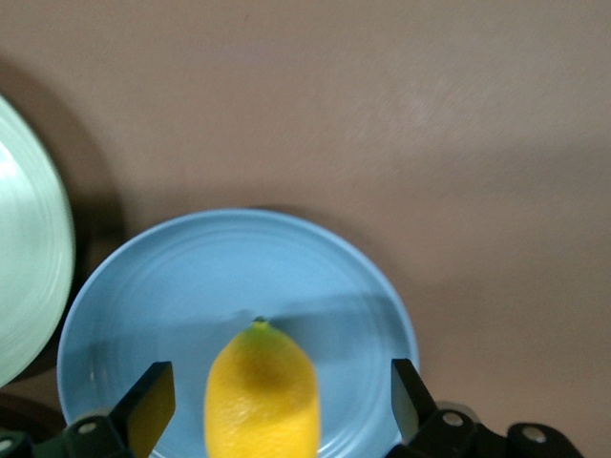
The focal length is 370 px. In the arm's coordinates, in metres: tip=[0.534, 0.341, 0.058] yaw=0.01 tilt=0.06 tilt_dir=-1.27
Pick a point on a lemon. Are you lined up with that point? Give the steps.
Lemon: pixel (263, 397)
Going straight down, the gripper lands at: (285, 332)
Gap right in the image ≈ -0.009 m
Gap up in the image ≈ -0.019 m
Image right, in the arm's axes = (cos(yaw), sin(yaw)) = (cos(0.01), sin(0.01)) = (1.000, 0.010)
Image up, in the arm's axes = (-sin(yaw), cos(yaw)) = (-0.010, 1.000)
Move = gap right · image right + gap up · image up = -0.009 · (1.000, 0.010) + (-0.019) · (-0.010, 1.000) = (-0.009, -0.019) m
New position = tip + move = (0.534, 0.341) + (-0.009, -0.019) = (0.525, 0.322) m
Distance to move = √((-0.009)² + (-0.019)²) = 0.021 m
Lined up (within 0.02 m)? 0.021 ≥ 0.02, so no
